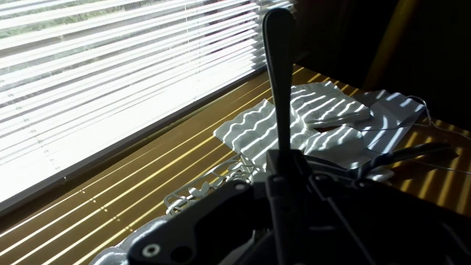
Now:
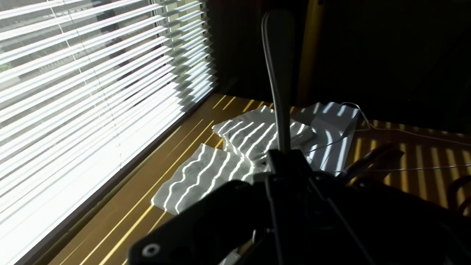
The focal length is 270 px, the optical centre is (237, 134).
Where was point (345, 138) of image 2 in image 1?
[401, 128]
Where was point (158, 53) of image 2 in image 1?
[247, 9]
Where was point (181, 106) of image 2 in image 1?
[253, 63]
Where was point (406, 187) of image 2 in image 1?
[448, 184]
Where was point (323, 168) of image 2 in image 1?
[370, 148]
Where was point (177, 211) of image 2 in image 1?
[233, 145]
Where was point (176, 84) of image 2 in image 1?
[254, 41]
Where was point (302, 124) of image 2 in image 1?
[362, 105]
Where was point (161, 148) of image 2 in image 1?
[229, 95]
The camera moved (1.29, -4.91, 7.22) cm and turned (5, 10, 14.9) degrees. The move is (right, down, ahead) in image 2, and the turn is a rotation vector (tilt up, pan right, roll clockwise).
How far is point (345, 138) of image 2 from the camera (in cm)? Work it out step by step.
Match in image 1: (401, 128)
Lens distortion: small
Without the rotation = (401, 128) rotated by (-5, -10, -14.9) degrees = (339, 118)
Shift in y = 118 - 138 = -20 px
Pixels from centre = 118 - 134 = -16 px
Depth = (focal length · move down - pixels from centre · move ahead) / shift = (270 · (-4.91) - (-16) · 7.22) / (-20) = (-1325.7 - (-115.52)) / (-20) = -1210.18 / (-20) = 60.5 cm
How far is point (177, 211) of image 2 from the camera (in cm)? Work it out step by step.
Match in image 1: (233, 145)
Lens distortion: small
Without the rotation = (233, 145) rotated by (-5, -10, -14.9) degrees = (192, 176)
Shift in y = 176 - 211 = -35 px
Pixels from centre = 176 - 134 = 42 px
Depth = (focal length · move down - pixels from centre · move ahead) / shift = (270 · (-4.91) - 42 · 7.22) / (-35) = (-1325.7 - 303.24) / (-35) = -1628.94 / (-35) = 46.5 cm
